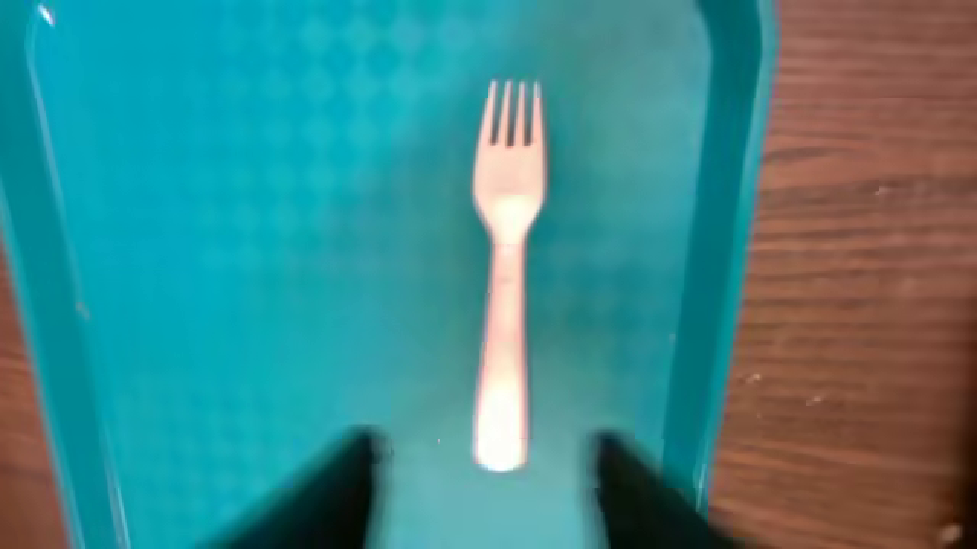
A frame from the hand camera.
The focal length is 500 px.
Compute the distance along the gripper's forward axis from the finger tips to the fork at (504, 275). 9.5 centimetres along the approach axis.
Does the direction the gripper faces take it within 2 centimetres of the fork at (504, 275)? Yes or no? yes
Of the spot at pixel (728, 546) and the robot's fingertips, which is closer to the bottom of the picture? The spot at pixel (728, 546) is nearer the bottom of the picture than the robot's fingertips.
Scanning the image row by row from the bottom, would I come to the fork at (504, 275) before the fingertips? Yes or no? No.
